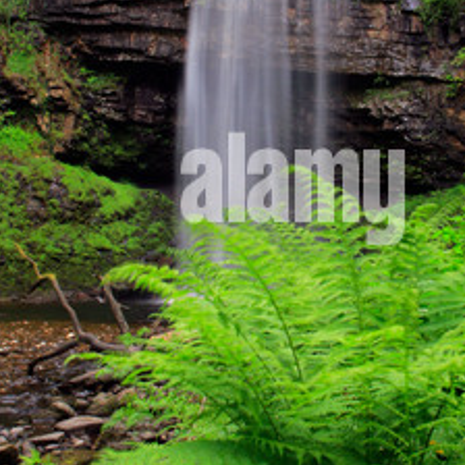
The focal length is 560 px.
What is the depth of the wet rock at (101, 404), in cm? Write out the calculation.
Edges: (89, 405), (119, 405)
True span: about 30.5 cm
Apparent span = 119 - 89 = 30 px
Distance = focal length * true span / apparent span = 560 * 30.5 / 30 = 569.3 cm
